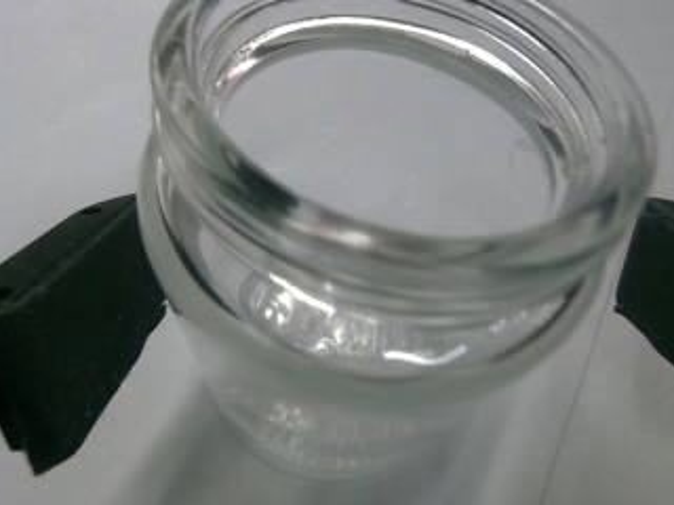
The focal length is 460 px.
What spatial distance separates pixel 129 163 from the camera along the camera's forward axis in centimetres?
17.1

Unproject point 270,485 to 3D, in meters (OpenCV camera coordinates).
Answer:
(-0.017, 0.060, 0.119)

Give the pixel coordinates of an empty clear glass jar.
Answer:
(390,261)

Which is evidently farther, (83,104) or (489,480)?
(83,104)

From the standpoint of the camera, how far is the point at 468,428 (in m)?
0.13

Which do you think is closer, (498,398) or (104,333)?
(104,333)

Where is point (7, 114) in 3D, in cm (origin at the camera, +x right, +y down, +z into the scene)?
(-12.3, -5.2, 17.7)

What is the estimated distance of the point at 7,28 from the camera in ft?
0.67

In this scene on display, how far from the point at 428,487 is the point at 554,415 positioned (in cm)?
4.6

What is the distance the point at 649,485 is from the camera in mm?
127

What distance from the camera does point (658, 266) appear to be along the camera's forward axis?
7.3 centimetres

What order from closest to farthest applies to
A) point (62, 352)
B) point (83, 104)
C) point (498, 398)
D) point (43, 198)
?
point (62, 352) → point (498, 398) → point (43, 198) → point (83, 104)

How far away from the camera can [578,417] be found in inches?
5.36

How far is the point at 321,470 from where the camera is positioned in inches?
4.49

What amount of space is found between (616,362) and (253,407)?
4.72 inches

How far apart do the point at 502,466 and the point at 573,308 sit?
6.4 centimetres

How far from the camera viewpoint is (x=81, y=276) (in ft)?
0.22

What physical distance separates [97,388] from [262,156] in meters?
0.12
